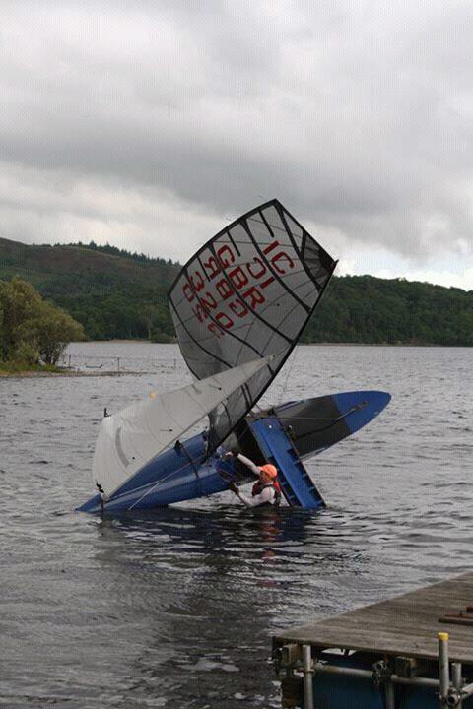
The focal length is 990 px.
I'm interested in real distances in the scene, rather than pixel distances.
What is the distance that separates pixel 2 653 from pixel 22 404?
61.5 metres

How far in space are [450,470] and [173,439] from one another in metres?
17.7

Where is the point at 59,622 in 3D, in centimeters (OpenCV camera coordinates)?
(-288, 437, 1612)

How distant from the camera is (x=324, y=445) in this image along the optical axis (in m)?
31.1

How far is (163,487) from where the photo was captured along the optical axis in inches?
1101

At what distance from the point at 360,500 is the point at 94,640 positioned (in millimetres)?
17606

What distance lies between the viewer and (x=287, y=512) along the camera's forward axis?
90.5ft

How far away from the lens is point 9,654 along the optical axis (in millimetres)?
14367

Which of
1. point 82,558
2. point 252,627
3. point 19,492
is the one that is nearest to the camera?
point 252,627

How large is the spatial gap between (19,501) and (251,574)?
1213cm

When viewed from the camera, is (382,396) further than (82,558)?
Yes

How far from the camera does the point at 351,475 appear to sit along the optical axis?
38438 mm

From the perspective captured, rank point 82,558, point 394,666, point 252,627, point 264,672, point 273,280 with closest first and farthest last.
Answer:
point 394,666 → point 264,672 → point 252,627 → point 82,558 → point 273,280

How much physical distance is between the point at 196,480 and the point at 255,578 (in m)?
8.30

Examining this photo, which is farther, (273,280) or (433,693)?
(273,280)

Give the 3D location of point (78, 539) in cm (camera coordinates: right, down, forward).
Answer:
(-379, 443, 2378)

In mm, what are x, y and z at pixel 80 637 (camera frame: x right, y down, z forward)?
(-2407, 4367, 15289)

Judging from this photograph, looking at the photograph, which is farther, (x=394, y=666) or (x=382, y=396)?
(x=382, y=396)

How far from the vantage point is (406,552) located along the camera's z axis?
899 inches

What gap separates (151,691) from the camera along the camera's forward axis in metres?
12.7

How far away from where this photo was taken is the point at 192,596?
18.0 metres

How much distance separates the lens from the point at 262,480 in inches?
1062

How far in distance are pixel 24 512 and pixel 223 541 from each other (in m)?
7.05
